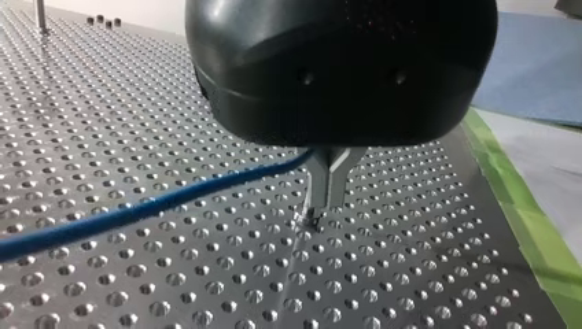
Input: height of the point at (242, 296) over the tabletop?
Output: Its height is 0.0 centimeters.
